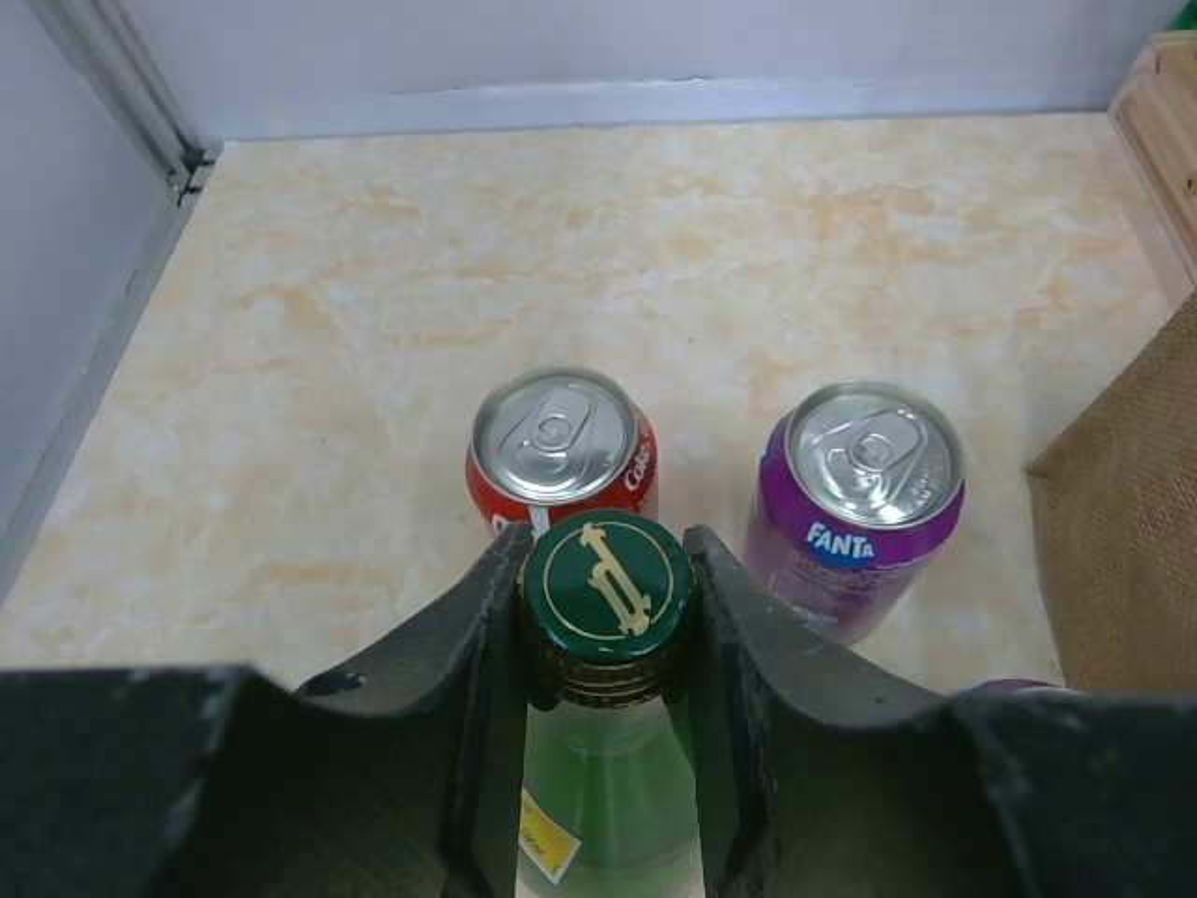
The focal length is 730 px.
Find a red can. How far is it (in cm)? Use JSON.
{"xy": [563, 448], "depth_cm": 23.3}
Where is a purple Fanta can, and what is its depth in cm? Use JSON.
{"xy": [857, 504], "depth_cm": 21.8}
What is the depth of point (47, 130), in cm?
44.8
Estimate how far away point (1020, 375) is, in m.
0.37
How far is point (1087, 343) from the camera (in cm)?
37.8
